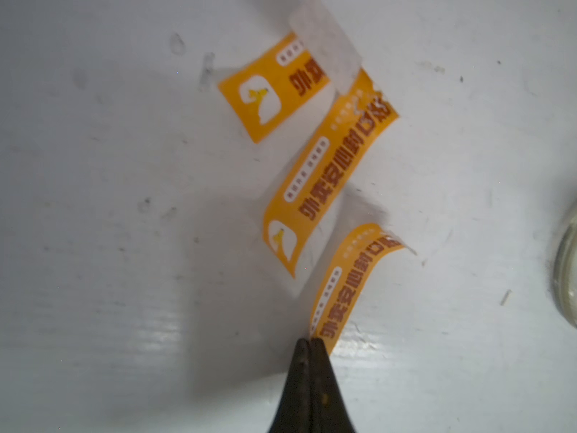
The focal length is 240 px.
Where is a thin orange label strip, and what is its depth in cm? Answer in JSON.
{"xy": [270, 89], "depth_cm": 8.2}
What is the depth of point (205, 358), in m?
0.088
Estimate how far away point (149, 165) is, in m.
0.077
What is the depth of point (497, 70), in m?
0.102
